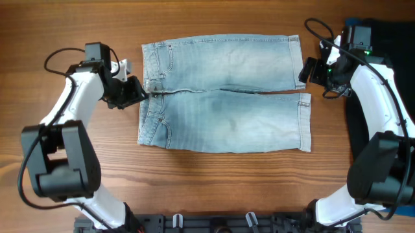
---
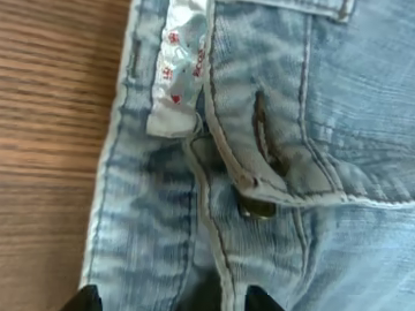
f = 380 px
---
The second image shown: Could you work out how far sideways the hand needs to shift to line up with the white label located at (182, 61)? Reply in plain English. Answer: 3 millimeters right, roughly.
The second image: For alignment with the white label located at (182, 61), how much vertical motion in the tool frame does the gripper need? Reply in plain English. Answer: Move 51 millimeters up.
